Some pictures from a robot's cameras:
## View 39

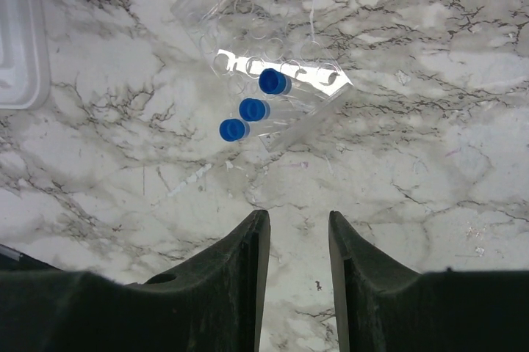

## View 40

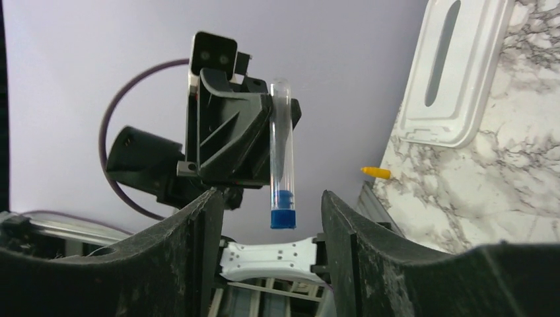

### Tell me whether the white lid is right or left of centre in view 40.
right

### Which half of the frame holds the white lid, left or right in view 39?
left

